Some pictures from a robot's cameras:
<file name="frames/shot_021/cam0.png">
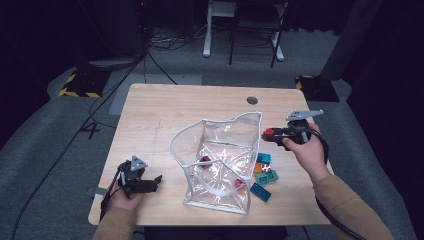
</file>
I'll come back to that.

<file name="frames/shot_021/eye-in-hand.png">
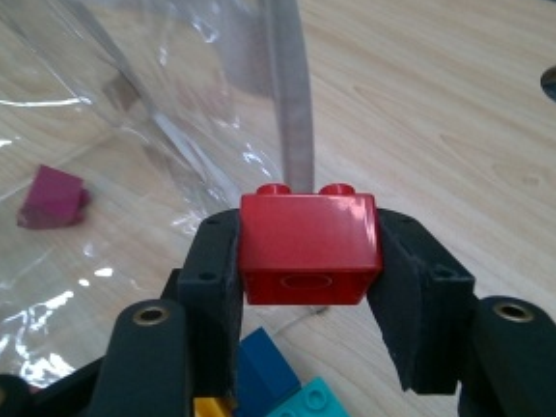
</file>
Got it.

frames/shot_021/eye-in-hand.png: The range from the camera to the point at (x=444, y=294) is seven centimetres.
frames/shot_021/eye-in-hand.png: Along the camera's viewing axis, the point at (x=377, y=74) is thirty-three centimetres out.
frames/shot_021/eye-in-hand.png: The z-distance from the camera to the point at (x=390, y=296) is nine centimetres.
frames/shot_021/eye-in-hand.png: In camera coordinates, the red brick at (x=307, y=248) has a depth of nine centimetres.
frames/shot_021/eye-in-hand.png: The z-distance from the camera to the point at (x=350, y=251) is nine centimetres.
